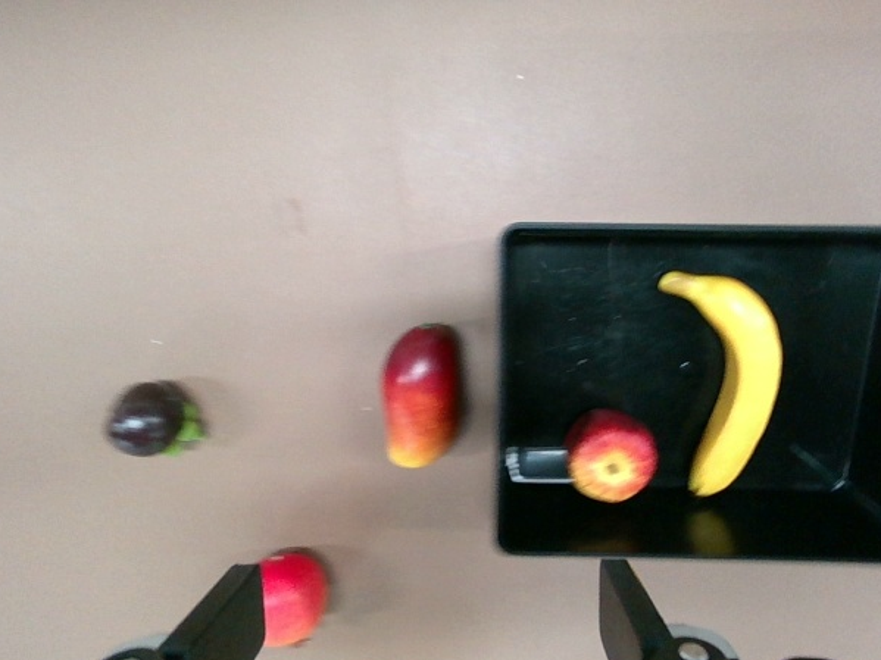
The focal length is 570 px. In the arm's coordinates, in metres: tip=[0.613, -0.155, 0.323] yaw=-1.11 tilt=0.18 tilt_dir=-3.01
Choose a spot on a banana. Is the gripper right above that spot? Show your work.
Banana: pixel (728, 305)
Spot straight below the gripper: (480, 333)
Gap right in the image: about 0.190 m
Gap up in the image: about 0.029 m
Image right, in the arm's axes = (cos(yaw), sin(yaw)) = (cos(-1.11), sin(-1.11)) = (0.445, -0.896)
Image up, in the arm's axes = (-sin(yaw), cos(yaw)) = (0.896, 0.445)
Move = gap right * image right + gap up * image up = 0.190 * (0.445, -0.896) + 0.029 * (0.896, 0.445) = (0.111, -0.157) m
New position = tip + move = (0.613, -0.155) + (0.111, -0.157) = (0.724, -0.312) m
Distance to move = sqrt(0.111^2 + (-0.157)^2) = 0.192 m
Lined up (within 0.02 m)? 0.192 >= 0.02, so no
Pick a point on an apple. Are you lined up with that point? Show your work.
Apple: pixel (611, 447)
Spot straight below the gripper: (480, 333)
Gap right in the image: about 0.102 m
Gap up in the image: about -0.078 m
Image right, in the arm's axes = (cos(yaw), sin(yaw)) = (cos(-1.11), sin(-1.11)) = (0.445, -0.896)
Image up, in the arm's axes = (-sin(yaw), cos(yaw)) = (0.896, 0.445)
Move = gap right * image right + gap up * image up = 0.102 * (0.445, -0.896) + (-0.078) * (0.896, 0.445) = (-0.024, -0.126) m
New position = tip + move = (0.613, -0.155) + (-0.024, -0.126) = (0.589, -0.281) m
Distance to move = sqrt((-0.024)^2 + (-0.126)^2) = 0.128 m
Lined up (within 0.02 m)? 0.128 >= 0.02, so no
